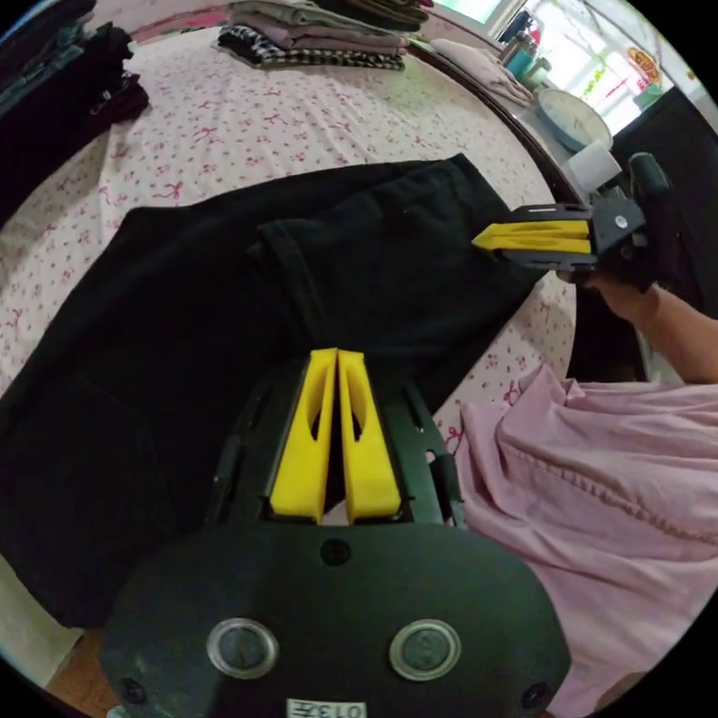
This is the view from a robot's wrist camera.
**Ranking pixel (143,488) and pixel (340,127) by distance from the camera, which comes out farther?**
pixel (340,127)

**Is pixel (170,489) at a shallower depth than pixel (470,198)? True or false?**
true

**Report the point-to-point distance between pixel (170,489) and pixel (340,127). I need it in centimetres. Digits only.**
53.7

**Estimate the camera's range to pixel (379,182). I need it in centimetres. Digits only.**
27.8

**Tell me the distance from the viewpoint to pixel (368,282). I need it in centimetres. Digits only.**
24.8

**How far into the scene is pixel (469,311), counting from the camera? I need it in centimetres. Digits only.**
28.6

